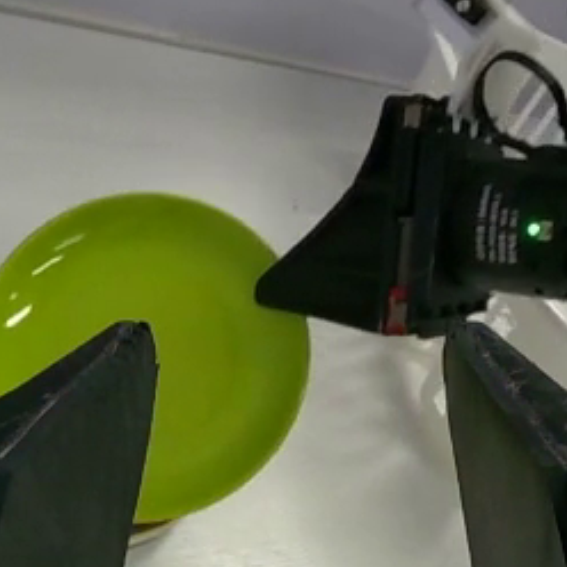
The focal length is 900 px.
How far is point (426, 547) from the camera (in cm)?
54.2
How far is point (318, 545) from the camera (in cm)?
50.6
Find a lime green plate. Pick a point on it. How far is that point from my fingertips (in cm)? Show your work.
Where the fingertips would meet: pixel (295, 337), depth ≈ 14.9 cm
Lime green plate: pixel (170, 261), depth ≈ 42.4 cm
Forward = object depth − fingertip depth = 42.4 − 14.9 = 27.5 cm
Right of the fingertips ≈ -7.0 cm
Down from the fingertips ≈ -0.6 cm
Total distance = √(forward² + right² + down²) = √(27.5² + (-7.0)² + (-0.6)²) = 28.4 cm
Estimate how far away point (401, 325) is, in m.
0.36
